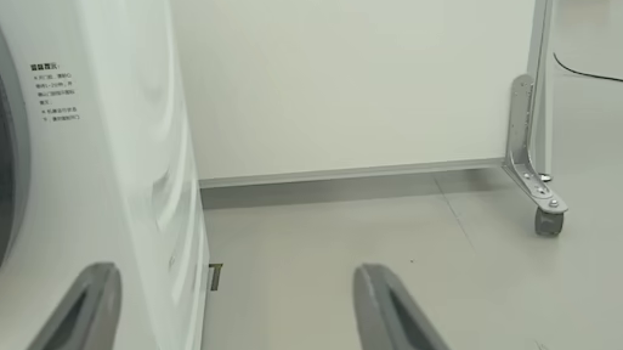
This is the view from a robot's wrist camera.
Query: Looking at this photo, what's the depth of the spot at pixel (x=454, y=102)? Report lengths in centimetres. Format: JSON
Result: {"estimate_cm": 107.6}
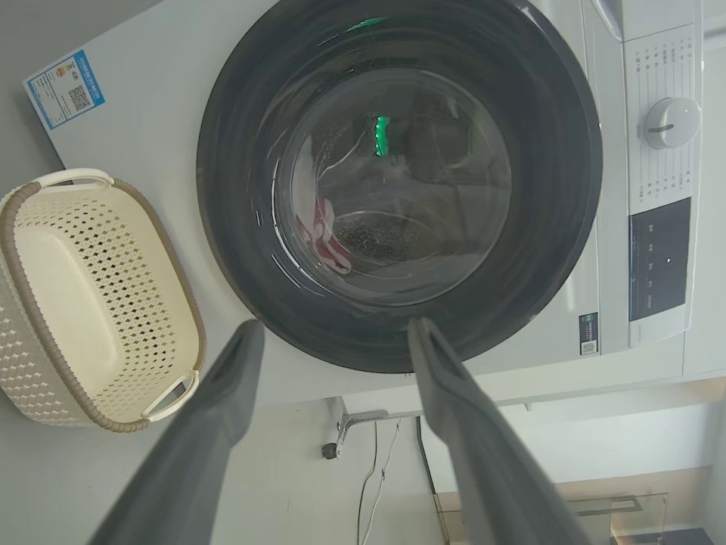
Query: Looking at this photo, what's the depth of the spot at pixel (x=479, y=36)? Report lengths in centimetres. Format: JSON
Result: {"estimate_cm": 40.2}
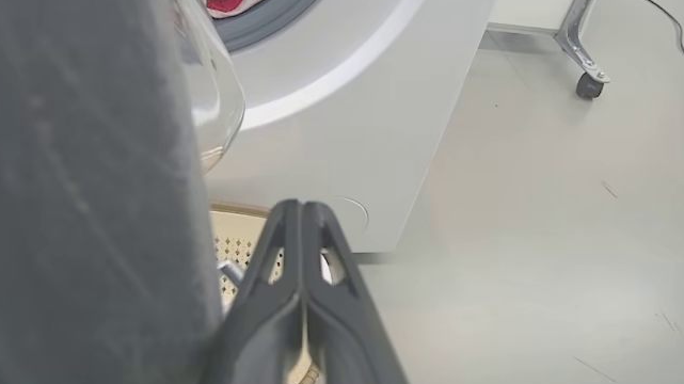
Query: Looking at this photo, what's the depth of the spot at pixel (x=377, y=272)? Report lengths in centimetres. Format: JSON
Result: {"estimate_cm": 70.3}
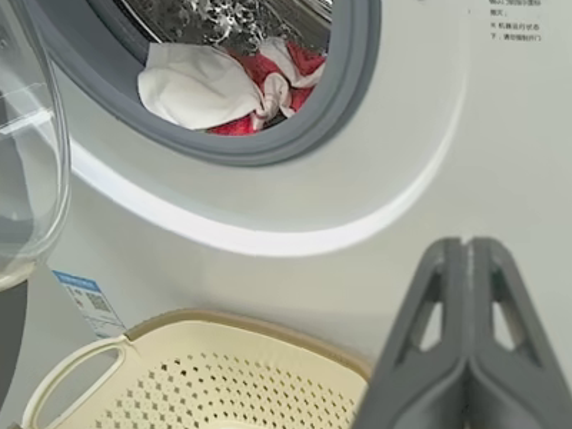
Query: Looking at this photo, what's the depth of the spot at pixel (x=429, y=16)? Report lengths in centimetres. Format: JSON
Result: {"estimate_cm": 39.4}
